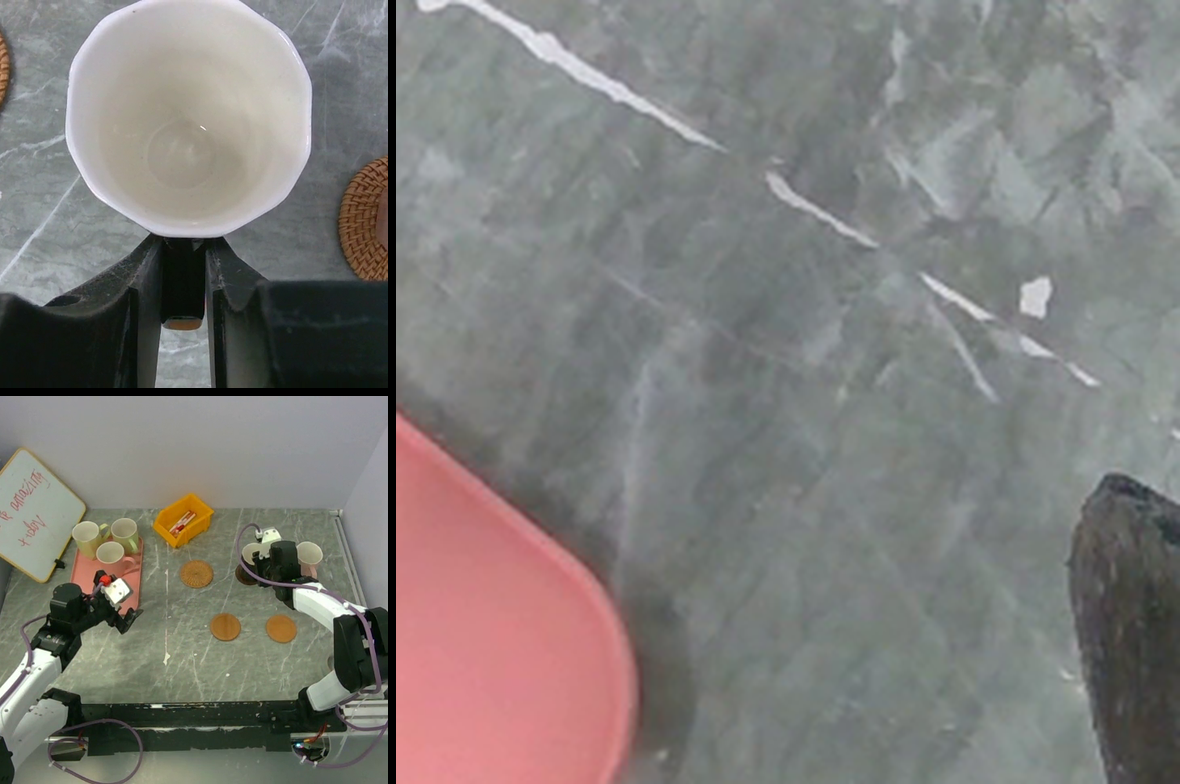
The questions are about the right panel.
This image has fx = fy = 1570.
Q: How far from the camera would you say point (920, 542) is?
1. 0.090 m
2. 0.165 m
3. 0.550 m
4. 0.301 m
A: 4
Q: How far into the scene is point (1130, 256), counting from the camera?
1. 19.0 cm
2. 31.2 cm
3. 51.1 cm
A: 2
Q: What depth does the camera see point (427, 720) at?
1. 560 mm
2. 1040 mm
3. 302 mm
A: 3
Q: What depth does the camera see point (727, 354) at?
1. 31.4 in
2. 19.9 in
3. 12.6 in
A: 3
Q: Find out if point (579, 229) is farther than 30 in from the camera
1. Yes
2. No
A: 2
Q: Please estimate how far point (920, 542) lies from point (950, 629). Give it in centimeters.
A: 1.7 cm.
